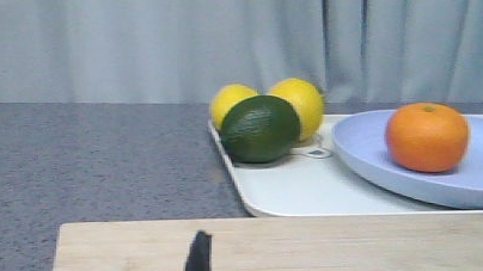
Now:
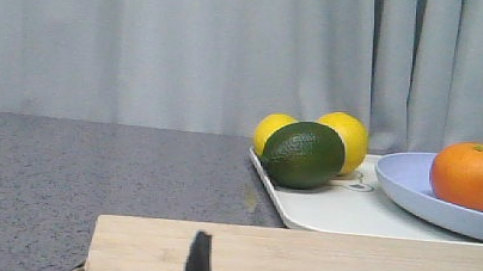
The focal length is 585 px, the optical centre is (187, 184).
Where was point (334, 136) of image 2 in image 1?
[287, 109]
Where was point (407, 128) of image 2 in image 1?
[363, 78]
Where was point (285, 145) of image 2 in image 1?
[240, 123]
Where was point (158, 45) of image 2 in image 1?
[108, 20]
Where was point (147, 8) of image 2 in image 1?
out of view
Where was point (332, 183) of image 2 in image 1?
[292, 152]
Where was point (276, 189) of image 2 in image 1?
[237, 166]
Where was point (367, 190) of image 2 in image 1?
[326, 156]
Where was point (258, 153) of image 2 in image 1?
[217, 128]
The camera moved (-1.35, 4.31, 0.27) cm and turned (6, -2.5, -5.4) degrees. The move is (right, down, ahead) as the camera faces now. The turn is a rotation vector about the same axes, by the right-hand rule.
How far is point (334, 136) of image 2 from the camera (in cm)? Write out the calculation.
Same point in image 1: (287, 109)
Lens distortion: small
Corrected for the turn = (287, 109) rotated by (-6, 2.5, 5.4) degrees = (316, 181)
Shift in y = 181 − 136 = 45 px
Pixels from centre = 181 − 184 = -3 px
Depth = (focal length × move down − pixels from centre × move ahead) / shift = (585 × 4.31 − (-3) × 0.27) / 45 = (2521.35 − (-0.81)) / 45 = 2522.16 / 45 = 56.0 cm
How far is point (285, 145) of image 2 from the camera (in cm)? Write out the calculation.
Same point in image 1: (240, 123)
Lens distortion: small
Corrected for the turn = (240, 123) rotated by (-6, 2.5, 5.4) degrees = (268, 191)
Shift in y = 191 − 145 = 46 px
Pixels from centre = 191 − 184 = 7 px
Depth = (focal length × move down − pixels from centre × move ahead) / shift = (585 × 4.31 − 7 × 0.27) / 46 = (2521.35 − 1.89) / 46 = 2519.46 / 46 = 54.8 cm
